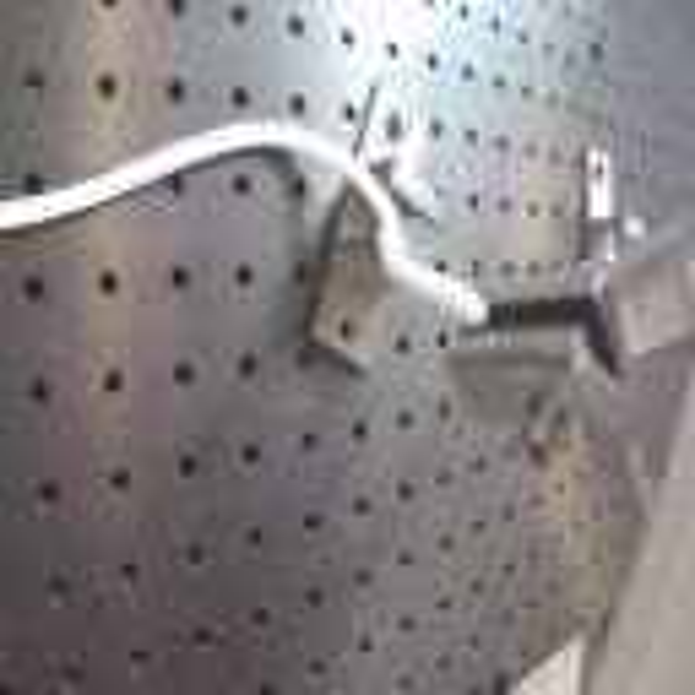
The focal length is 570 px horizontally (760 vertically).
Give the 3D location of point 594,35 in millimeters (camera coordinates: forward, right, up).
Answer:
(343, 165, 162)

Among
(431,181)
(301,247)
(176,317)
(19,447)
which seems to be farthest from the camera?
(431,181)

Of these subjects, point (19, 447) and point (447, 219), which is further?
point (447, 219)

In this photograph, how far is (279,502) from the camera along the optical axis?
213mm

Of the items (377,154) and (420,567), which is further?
(420,567)

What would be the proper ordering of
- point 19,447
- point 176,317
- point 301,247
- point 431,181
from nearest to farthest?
point 19,447, point 176,317, point 301,247, point 431,181

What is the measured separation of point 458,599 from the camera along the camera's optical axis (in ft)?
0.905

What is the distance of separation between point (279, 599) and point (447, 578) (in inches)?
3.73

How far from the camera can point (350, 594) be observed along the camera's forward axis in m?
0.235

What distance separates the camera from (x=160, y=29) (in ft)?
0.581

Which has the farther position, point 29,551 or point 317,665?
point 317,665

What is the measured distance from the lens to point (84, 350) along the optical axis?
16.8 centimetres

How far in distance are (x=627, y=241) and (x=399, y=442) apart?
0.588 ft

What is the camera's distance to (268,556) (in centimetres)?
21.1

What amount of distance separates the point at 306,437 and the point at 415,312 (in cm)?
6.4

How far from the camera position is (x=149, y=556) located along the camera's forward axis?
0.182 meters

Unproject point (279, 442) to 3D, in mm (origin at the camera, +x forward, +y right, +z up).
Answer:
(212, -27, -26)

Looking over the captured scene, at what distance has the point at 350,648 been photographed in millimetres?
236

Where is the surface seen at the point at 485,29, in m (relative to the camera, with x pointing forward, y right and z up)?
(0.275, 0.069, 0.127)

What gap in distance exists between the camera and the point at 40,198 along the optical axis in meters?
0.154

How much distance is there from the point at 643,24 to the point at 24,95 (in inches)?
17.42

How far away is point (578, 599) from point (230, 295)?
283mm

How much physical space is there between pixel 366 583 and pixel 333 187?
12.7 centimetres
